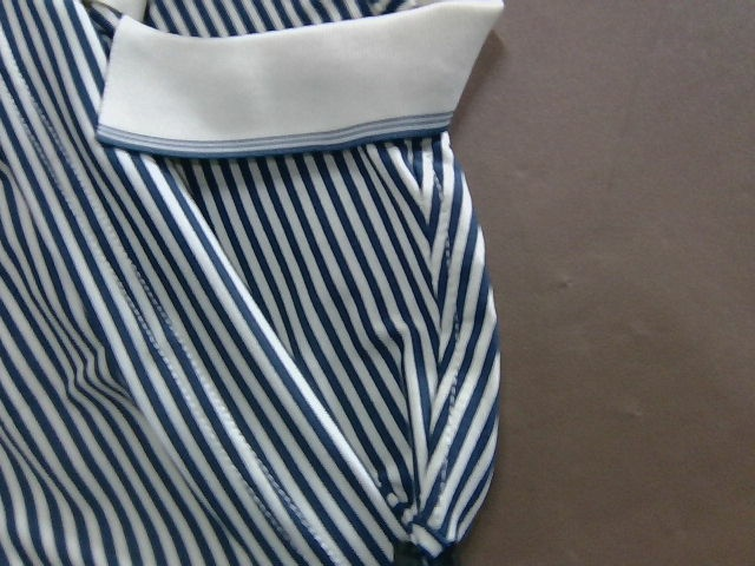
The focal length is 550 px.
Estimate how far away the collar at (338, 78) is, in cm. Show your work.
Real size ≈ 12.1 cm
Endpoints: (106, 78), (466, 78)
Apparent size = 466 − 106 = 360 px
Distance = focal length × real size ÷ apparent size = 550 × 12.1 ÷ 360 = 18.5 cm
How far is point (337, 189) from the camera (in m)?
0.174
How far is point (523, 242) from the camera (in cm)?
16.5
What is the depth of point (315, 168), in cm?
17.6
